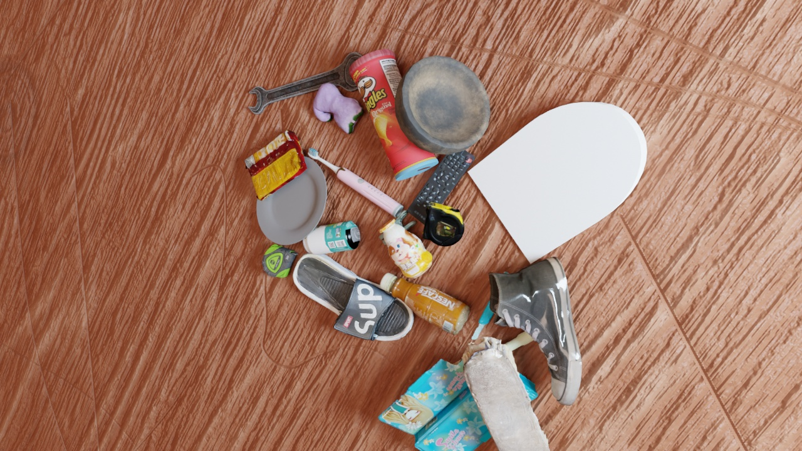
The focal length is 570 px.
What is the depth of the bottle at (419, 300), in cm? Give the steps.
Edges: (381, 279), (465, 322)
Physical size parallel to the image plane ≈ 17.0 cm
Size in pixels = √((465 − 381)² + (322 − 279)²) = 94 px
Distance from the camera = focal length × physical size / size in pixels = 570 × 17.0 / 94 = 103.1 cm
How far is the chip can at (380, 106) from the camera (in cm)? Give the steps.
Edges: (367, 53), (419, 174)
Physical size parallel to the image plane ≈ 23.1 cm
Size in pixels = √((419 − 367)² + (174 − 53)²) = 132 px
Distance from the camera = focal length × physical size / size in pixels = 570 × 23.1 / 132 = 99.8 cm
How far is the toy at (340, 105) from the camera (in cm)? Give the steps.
Edges: (315, 96), (358, 119)
Physical size parallel to the image plane ≈ 9.1 cm
Size in pixels = √((358 − 315)² + (119 − 96)²) = 49 px
Distance from the camera = focal length × physical size / size in pixels = 570 × 9.1 / 49 = 105.9 cm
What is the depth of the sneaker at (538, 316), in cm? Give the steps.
Edges: (539, 260), (566, 405)
Physical size parallel to the image plane ≈ 23.7 cm
Size in pixels = √((566 − 539)² + (405 − 260)²) = 147 px
Distance from the camera = focal length × physical size / size in pixels = 570 × 23.7 / 147 = 91.9 cm
